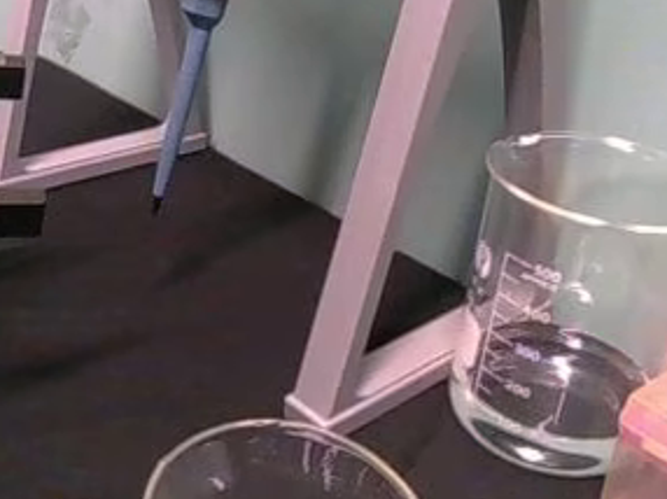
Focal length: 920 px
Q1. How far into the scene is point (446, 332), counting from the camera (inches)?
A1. Roughly 17.5 inches.

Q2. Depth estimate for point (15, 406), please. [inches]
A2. Roughly 14.8 inches.

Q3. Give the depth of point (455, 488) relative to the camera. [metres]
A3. Roughly 0.371 metres.

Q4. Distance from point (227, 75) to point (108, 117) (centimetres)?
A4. Roughly 12.0 centimetres.

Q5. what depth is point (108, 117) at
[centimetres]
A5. Roughly 68.7 centimetres.

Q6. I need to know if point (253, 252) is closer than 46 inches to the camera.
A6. Yep.

